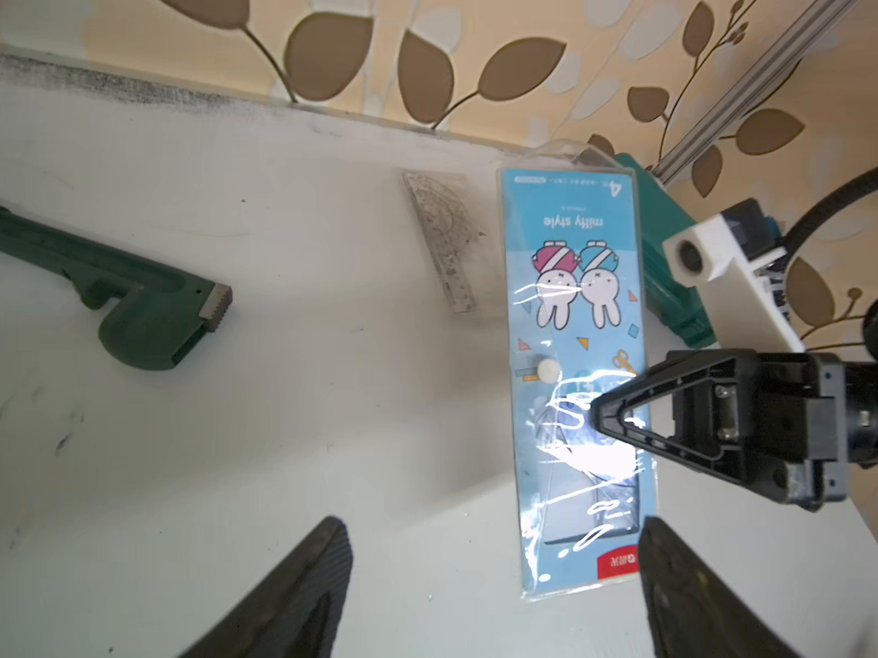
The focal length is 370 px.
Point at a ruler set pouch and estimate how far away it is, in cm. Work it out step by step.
Pixel: (570, 199)
Opposite edges: (511, 373), (645, 365)
Apparent size = √((645 - 511)² + (373 - 365)²) = 134 px
True size ≈ 7.9 cm
Depth = focal length · true size / apparent size = 370 · 7.9 / 134 = 21.8 cm
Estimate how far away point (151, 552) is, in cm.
18.7
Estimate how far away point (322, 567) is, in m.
0.082
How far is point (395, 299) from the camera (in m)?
0.321
